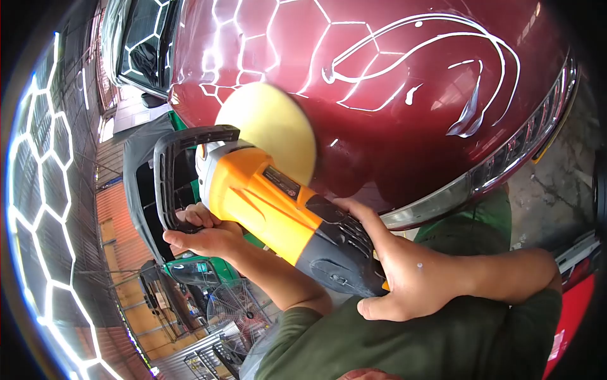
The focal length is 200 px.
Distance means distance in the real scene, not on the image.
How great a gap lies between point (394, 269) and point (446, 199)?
13.33 inches

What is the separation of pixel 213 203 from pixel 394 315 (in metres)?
0.23

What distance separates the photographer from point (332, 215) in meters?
0.19

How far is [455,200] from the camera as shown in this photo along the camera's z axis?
0.38 metres

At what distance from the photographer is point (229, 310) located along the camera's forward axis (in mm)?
2589

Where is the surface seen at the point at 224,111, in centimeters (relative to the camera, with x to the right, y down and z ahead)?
(-16.8, -16.1, 33.1)

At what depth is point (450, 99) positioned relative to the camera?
265mm

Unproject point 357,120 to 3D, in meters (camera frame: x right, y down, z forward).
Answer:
(0.089, -0.139, 0.346)

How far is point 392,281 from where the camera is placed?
162 mm

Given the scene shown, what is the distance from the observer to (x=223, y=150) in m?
0.21

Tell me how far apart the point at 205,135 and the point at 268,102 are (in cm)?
13.1

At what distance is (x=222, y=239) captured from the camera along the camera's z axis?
26.8 cm

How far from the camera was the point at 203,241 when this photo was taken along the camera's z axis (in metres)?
0.24

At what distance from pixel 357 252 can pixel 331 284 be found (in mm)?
44

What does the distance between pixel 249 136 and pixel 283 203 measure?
177mm

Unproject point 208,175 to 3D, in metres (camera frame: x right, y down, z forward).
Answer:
(-0.117, -0.021, 0.203)

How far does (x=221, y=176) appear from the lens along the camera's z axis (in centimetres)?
19.6
